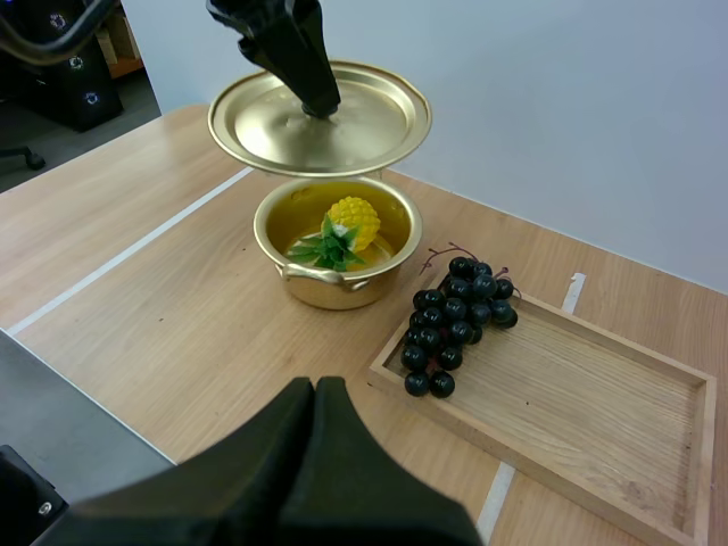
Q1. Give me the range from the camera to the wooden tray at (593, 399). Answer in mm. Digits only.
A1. 377

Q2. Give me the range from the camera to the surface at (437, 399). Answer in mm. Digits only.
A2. 357

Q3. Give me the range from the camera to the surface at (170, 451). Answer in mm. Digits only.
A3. 343

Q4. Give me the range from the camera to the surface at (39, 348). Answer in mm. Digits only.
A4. 402

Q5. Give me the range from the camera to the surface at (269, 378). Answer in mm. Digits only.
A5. 391

